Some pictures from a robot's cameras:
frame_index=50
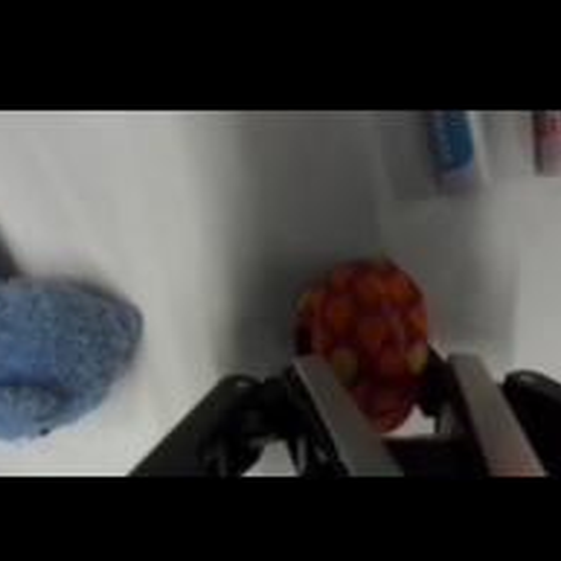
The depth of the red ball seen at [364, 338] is 4.6 in.
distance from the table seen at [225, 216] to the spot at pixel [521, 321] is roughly 5.7 in
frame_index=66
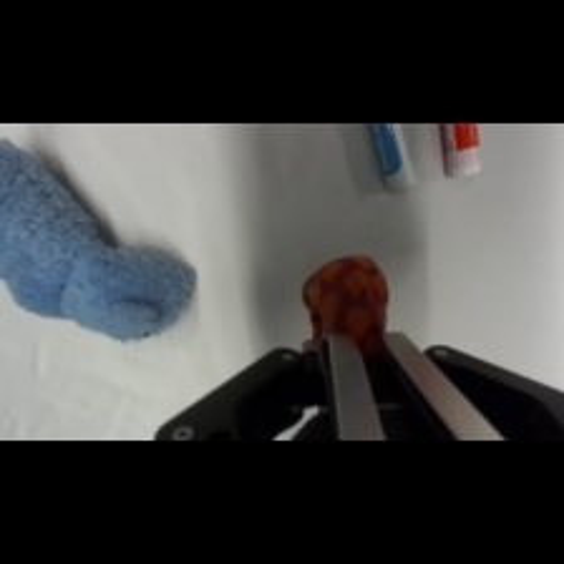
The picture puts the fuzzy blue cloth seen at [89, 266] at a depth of 7.0 in.
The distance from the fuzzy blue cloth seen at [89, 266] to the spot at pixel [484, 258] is 10.3 in.
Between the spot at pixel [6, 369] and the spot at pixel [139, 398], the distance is 4.4 in.
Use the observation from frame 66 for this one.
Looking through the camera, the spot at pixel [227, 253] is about 8.7 in away.
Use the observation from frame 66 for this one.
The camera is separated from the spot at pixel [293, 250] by 8.7 in.
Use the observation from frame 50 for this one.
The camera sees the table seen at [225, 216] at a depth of 6.2 in.
